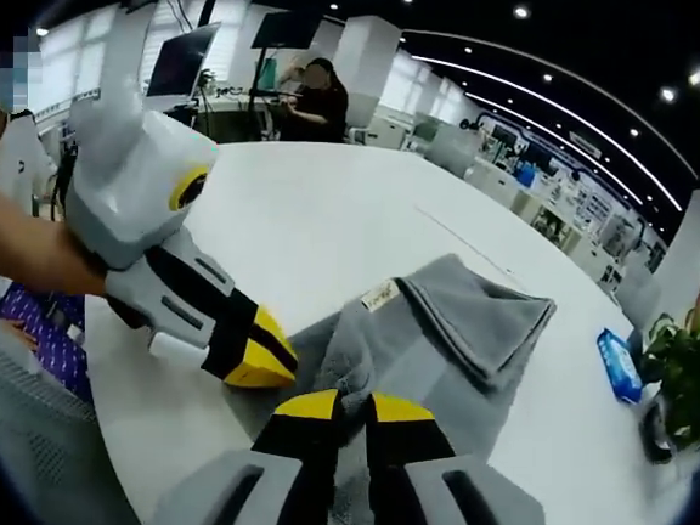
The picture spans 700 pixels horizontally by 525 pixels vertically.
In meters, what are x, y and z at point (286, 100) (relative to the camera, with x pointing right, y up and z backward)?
(-0.501, 1.292, -1.700)

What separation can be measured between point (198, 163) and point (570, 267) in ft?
3.21

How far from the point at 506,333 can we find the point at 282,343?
203mm

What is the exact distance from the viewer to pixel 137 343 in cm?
14.7

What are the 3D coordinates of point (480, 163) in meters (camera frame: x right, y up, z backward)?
(1.300, 1.004, -2.202)

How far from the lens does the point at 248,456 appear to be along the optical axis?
1.96 inches

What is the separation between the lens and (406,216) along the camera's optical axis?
470mm

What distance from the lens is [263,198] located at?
38.2cm

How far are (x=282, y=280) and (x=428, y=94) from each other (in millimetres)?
6283

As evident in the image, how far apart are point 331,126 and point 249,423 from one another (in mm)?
2106

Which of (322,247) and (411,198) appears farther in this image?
(411,198)

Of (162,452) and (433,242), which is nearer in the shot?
(162,452)

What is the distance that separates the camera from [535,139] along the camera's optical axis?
4432 mm

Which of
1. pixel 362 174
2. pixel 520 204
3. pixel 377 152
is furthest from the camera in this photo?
pixel 520 204

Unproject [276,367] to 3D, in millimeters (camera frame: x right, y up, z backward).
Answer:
(-45, -64, -143)

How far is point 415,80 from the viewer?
441.0 cm

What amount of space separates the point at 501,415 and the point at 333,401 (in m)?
0.18

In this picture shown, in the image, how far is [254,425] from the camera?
136 mm

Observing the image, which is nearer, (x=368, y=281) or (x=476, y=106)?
(x=368, y=281)

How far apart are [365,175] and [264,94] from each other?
1.43 metres

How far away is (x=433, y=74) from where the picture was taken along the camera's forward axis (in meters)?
4.48

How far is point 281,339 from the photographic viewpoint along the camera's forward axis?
0.545 ft

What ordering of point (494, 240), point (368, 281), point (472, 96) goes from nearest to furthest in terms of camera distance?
1. point (368, 281)
2. point (494, 240)
3. point (472, 96)
